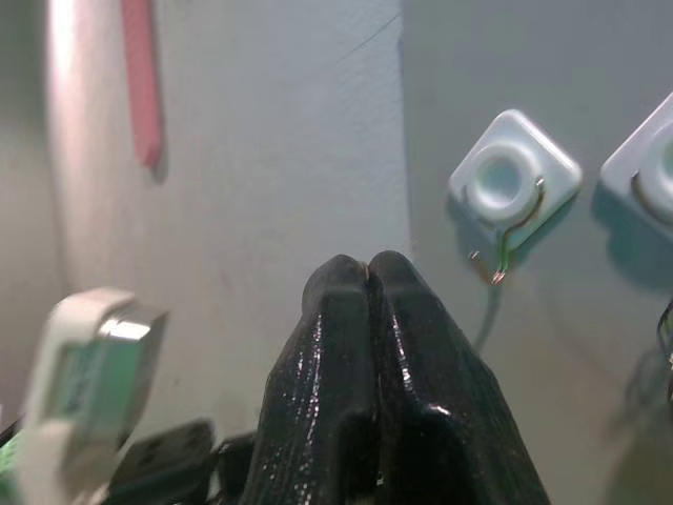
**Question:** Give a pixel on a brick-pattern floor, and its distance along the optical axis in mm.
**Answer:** The camera can't see the brick-pattern floor from here.

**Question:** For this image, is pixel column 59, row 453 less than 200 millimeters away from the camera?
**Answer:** Yes.

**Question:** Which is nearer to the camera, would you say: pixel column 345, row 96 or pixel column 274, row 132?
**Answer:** Pixel column 345, row 96.

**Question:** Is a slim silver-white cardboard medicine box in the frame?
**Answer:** No.

